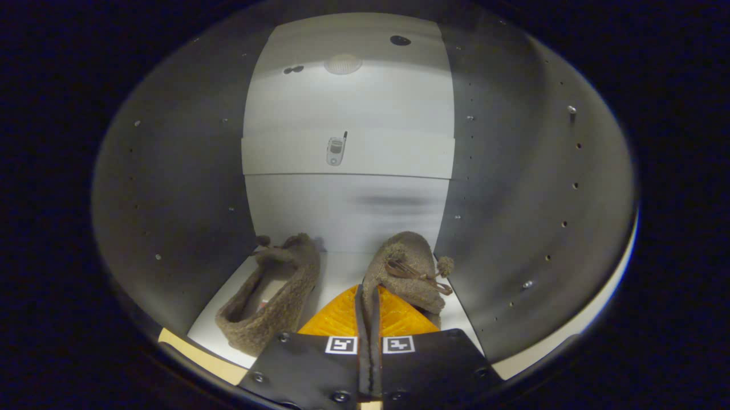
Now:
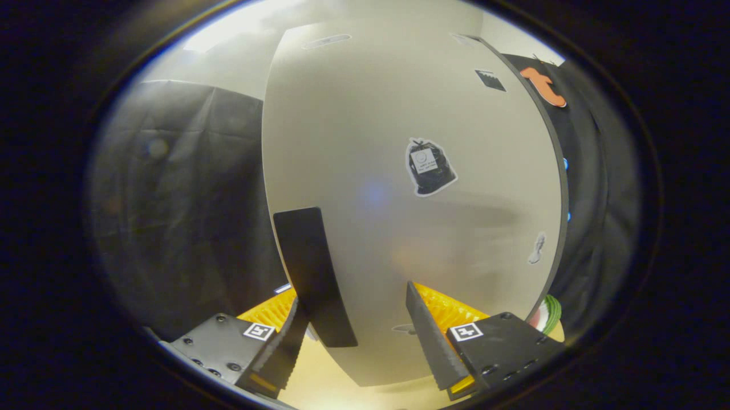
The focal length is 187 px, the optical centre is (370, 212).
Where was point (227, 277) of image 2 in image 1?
out of view
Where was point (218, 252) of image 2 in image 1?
out of view
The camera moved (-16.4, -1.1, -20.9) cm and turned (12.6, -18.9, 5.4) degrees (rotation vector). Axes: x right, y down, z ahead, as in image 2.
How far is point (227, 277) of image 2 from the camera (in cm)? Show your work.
In image 1: out of view, so can't triangulate
Estimated depth ≈ 54.8 cm
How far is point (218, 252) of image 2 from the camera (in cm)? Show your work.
In image 1: out of view, so can't triangulate
Estimated depth ≈ 53.7 cm
